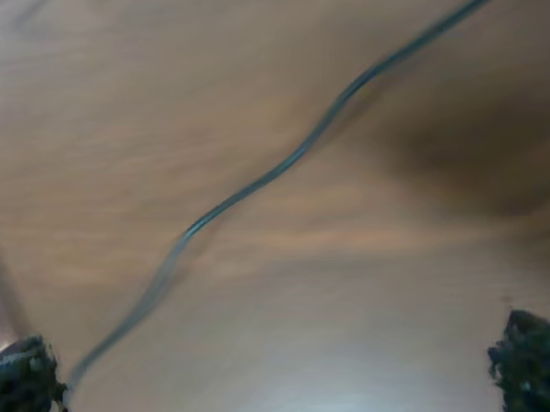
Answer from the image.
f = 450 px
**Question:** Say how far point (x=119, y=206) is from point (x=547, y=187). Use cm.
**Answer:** 26.8 centimetres

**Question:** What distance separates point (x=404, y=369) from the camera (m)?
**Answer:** 0.238 metres

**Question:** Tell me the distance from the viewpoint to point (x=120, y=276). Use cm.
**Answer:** 30.8 centimetres

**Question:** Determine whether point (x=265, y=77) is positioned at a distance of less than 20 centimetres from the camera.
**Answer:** no

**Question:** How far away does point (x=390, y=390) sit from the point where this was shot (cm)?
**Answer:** 23.8 centimetres

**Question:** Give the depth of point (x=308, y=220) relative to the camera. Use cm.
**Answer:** 27.4 centimetres

